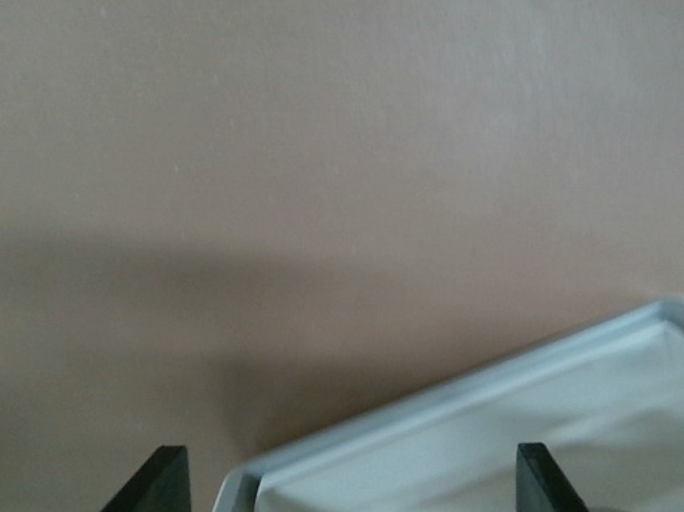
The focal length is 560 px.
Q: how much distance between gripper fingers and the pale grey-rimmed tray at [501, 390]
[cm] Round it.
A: 17 centimeters
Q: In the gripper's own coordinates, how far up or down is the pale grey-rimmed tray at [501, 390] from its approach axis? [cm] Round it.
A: down by 3 centimeters
